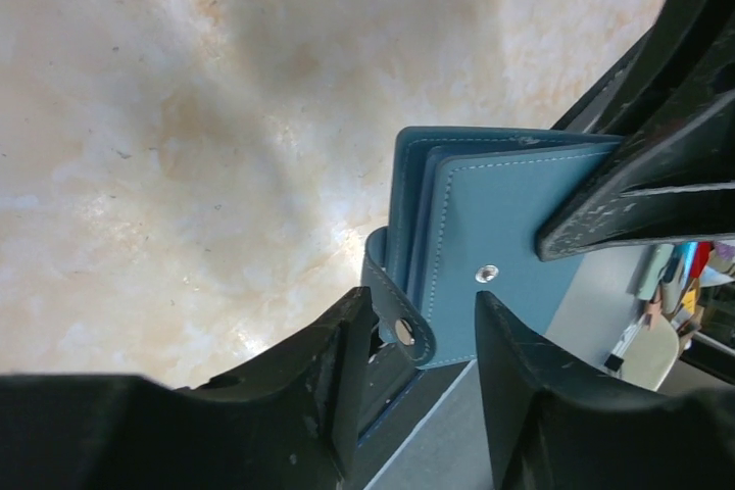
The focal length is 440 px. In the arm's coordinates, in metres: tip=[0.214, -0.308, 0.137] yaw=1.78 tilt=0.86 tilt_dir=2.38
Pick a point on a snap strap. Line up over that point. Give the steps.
Snap strap: at (400, 327)
Where the gripper would land: (391, 286)
Error right in the picture ≈ 0.001 m
Error up in the picture ≈ -0.016 m
Picture right, in the arm's axes = (cos(yaw), sin(yaw)) = (cos(1.78), sin(1.78)) = (-0.208, 0.978)
Picture up, in the arm's axes = (-sin(yaw), cos(yaw)) = (-0.978, -0.208)
Move = error right × picture right + error up × picture up = 0.001 × (-0.208, 0.978) + (-0.016) × (-0.978, -0.208) = (0.015, 0.004) m
Target = tip + move = (0.214, -0.308) + (0.015, 0.004) = (0.229, -0.304) m
Length of the move = √(0.015² + 0.004²) = 0.016 m
Lined up before the move (within 0.02 m)? 0.016 < 0.02, so yes
